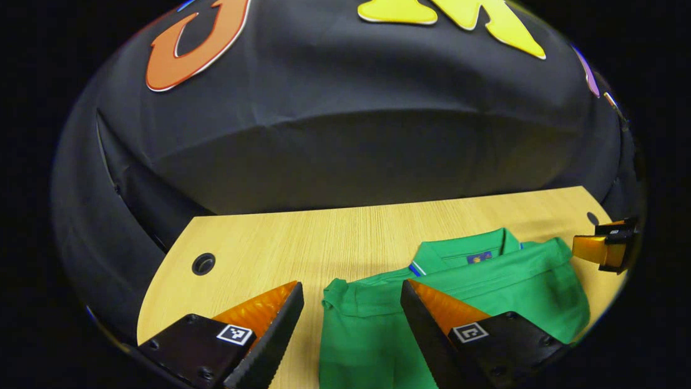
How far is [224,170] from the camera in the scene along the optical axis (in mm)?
310

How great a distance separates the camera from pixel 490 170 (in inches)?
11.57

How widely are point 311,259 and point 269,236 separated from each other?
0.329ft

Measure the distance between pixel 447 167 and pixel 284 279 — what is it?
31.9cm

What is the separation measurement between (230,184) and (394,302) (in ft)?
1.144

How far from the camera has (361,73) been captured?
0.709ft

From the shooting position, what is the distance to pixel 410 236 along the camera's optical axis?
28.9 centimetres

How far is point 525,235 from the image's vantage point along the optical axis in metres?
0.229

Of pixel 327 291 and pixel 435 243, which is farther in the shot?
pixel 435 243

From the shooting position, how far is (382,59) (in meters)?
0.199

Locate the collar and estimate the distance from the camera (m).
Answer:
(462, 251), 0.235 m

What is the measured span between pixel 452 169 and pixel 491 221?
128mm

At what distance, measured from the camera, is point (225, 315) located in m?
0.080

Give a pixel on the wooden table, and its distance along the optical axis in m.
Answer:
(307, 240), 0.309 m

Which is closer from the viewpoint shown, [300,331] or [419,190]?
[300,331]

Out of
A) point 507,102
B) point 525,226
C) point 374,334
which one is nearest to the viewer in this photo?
point 374,334

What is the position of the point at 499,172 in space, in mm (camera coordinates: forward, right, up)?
(296, 289, 53)

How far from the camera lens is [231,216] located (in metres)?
0.390

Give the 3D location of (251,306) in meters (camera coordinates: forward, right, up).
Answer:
(0.096, -0.060, -0.077)

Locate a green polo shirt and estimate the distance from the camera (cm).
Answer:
(474, 290), 17.8 cm
